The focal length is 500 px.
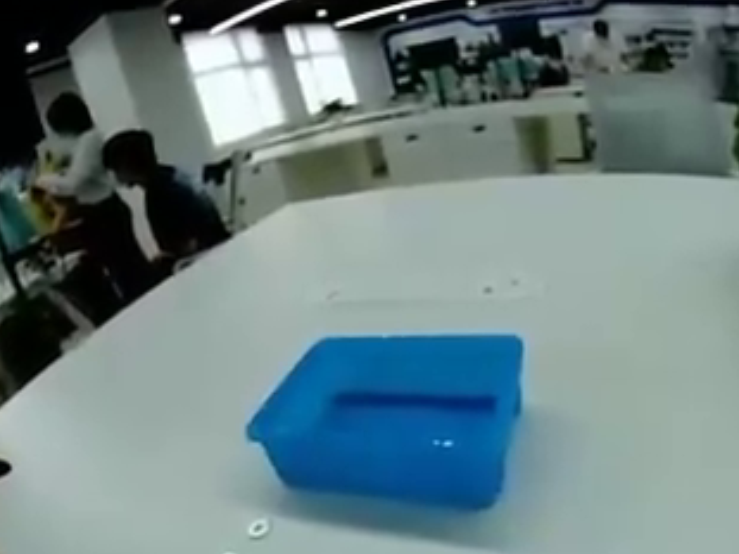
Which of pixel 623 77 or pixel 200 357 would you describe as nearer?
pixel 200 357

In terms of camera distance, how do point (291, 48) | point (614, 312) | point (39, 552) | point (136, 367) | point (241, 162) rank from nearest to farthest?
point (39, 552), point (614, 312), point (136, 367), point (241, 162), point (291, 48)

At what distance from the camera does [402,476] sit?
11.04 inches

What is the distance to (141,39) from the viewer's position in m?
3.53

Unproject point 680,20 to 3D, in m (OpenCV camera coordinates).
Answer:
(3.028, -2.797, 3.886)

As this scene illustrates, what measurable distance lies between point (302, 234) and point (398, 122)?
2.06m

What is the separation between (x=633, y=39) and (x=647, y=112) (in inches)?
153.18

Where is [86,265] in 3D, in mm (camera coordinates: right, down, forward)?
(-1347, -117, 2152)

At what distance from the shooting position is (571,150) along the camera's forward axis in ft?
13.59

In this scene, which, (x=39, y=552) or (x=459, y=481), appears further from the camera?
(x=39, y=552)

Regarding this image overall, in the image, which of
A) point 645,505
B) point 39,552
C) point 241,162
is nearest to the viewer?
point 645,505

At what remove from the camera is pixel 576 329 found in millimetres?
431

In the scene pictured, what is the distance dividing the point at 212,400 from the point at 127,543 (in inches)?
7.12

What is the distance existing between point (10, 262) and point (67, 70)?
357.8 centimetres

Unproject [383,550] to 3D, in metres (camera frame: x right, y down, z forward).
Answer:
(0.008, 0.156, 0.258)

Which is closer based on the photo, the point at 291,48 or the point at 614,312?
the point at 614,312

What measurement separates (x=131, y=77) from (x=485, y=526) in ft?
13.73

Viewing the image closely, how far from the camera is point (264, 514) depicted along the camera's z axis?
30.6cm

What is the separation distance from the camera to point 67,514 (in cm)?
34.6

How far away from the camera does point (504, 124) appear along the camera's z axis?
8.270 feet

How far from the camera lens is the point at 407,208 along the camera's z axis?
0.96 metres

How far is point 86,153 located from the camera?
72.78 inches

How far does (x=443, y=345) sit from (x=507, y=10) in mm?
5699
